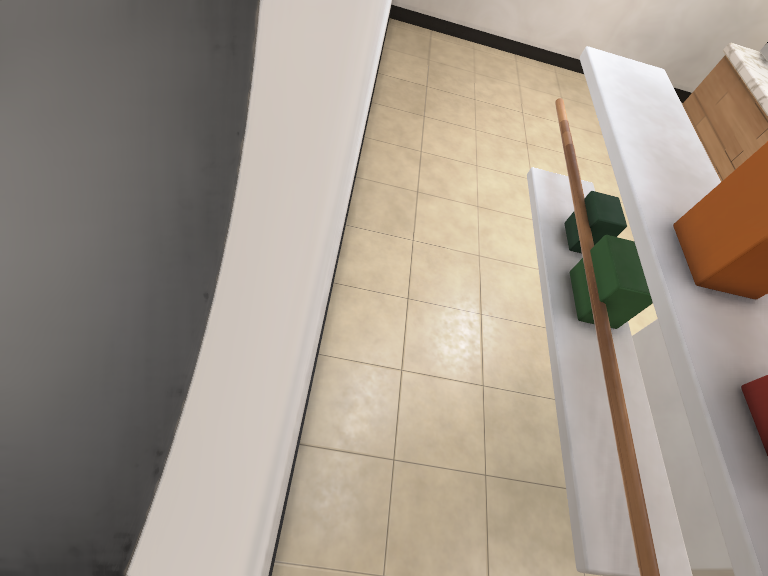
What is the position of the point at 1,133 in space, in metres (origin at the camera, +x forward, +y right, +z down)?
(0.080, -0.070, -0.028)

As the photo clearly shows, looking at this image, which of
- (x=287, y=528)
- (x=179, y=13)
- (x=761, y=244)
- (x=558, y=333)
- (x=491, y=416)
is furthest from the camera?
(x=491, y=416)

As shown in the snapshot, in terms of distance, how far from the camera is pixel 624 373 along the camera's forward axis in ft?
2.750

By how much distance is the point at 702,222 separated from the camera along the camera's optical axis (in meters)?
0.620

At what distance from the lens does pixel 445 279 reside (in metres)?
2.660

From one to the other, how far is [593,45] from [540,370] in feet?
12.119

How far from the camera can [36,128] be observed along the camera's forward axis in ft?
0.289

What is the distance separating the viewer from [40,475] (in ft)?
0.379

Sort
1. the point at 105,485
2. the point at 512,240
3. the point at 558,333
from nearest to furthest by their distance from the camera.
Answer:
1. the point at 105,485
2. the point at 558,333
3. the point at 512,240

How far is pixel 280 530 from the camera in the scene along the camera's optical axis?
165.5 cm

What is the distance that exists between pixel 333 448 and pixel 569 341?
1417 millimetres

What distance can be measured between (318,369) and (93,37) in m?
2.135

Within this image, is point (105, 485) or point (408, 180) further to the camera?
point (408, 180)

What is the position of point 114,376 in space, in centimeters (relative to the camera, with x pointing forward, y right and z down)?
(14.7, -9.1, 3.0)

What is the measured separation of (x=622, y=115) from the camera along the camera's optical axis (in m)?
0.837

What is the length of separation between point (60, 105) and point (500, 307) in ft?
8.730

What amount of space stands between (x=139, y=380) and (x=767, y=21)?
5.900 m

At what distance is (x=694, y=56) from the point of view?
171.49 inches

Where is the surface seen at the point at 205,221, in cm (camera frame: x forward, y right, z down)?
(20.7, -8.5, -3.2)

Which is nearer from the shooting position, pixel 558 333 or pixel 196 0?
pixel 196 0

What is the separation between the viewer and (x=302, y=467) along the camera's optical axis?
1.905m

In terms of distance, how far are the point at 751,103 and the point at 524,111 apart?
1.606 meters

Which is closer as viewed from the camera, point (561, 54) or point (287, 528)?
point (287, 528)
